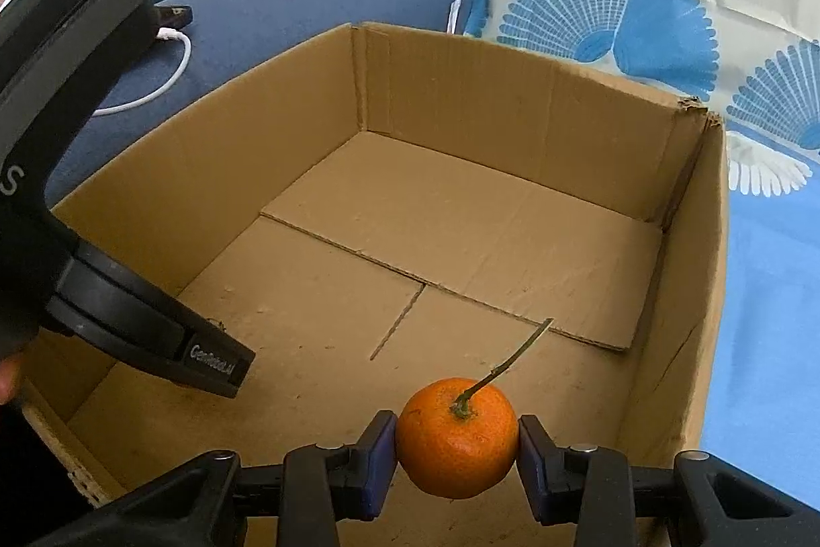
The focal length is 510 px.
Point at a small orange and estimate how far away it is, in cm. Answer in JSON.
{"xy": [453, 458], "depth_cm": 12.3}
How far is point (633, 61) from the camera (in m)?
0.521
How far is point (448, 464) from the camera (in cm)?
12.3
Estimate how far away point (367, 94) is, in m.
0.379
